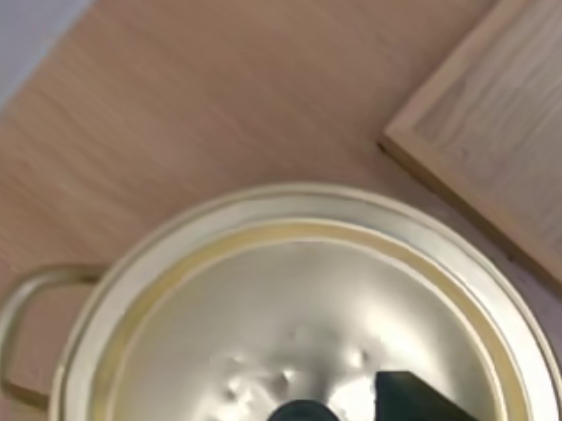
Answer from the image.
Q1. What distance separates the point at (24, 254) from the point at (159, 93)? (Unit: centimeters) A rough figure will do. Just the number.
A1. 10

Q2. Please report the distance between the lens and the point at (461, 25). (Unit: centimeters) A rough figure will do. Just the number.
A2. 31

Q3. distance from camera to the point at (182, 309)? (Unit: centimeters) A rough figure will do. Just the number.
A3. 24

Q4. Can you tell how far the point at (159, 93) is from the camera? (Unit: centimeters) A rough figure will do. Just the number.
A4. 33

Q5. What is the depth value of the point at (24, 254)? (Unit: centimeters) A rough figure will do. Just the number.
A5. 32

